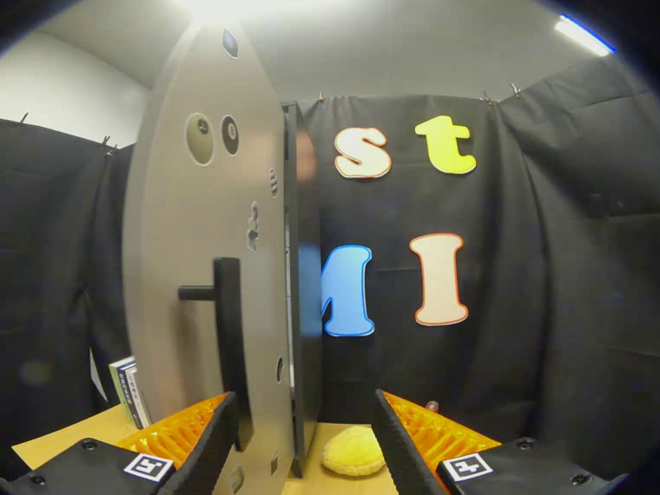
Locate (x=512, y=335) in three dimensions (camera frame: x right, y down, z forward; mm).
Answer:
(573, 286, 710)

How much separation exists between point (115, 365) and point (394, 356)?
846mm

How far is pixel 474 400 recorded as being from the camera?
696 millimetres

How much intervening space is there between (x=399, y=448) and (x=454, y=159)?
3.100ft

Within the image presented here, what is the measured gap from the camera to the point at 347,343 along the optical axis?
0.803 meters

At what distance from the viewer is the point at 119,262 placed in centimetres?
92.2

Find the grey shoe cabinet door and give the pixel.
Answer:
[201, 247]

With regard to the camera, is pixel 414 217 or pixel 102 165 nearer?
pixel 414 217

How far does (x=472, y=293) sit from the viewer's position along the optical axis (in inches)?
30.00

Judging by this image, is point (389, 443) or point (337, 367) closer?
point (389, 443)

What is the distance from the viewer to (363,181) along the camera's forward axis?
87.5 cm

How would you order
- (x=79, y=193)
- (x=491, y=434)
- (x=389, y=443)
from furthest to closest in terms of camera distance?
(x=79, y=193), (x=491, y=434), (x=389, y=443)

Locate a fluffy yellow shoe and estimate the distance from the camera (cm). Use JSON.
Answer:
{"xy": [354, 452], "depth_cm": 51.4}

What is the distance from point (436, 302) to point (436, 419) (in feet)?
2.412

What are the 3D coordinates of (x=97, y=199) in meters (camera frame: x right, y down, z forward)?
(-1.065, -0.310, 0.990)

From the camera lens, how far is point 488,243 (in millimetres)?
777

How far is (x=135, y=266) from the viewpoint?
132mm

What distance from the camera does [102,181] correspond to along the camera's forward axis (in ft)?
3.327

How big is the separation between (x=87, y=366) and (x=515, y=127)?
2.007 meters
